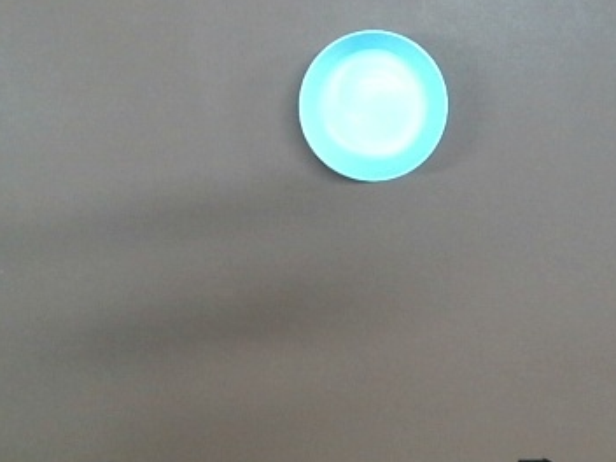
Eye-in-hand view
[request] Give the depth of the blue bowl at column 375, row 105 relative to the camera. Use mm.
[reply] 579 mm
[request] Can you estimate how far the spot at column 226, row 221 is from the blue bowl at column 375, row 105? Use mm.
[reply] 169 mm
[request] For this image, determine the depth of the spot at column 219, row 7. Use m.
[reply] 0.583 m
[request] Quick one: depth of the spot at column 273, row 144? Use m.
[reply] 0.601 m
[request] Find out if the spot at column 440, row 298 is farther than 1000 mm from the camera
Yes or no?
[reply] no
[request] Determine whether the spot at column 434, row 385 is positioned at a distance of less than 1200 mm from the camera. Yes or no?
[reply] yes
